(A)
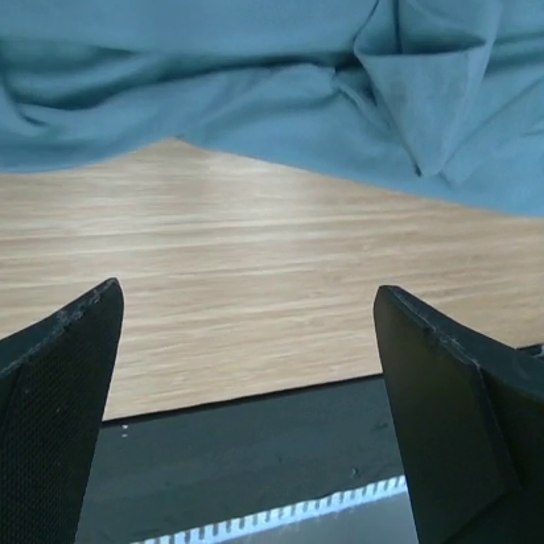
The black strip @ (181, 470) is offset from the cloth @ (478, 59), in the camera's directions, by 16.8 cm left, 25.8 cm down and 10.1 cm forward.
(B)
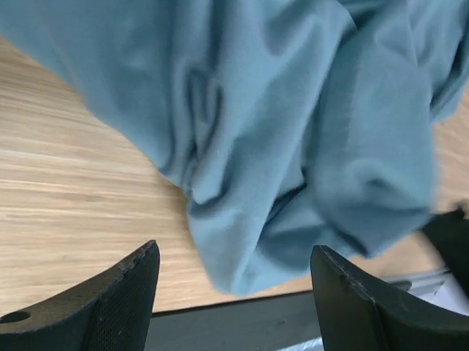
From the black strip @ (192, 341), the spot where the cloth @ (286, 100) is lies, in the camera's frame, 7.7 cm right, 19.8 cm up and 17.5 cm back.
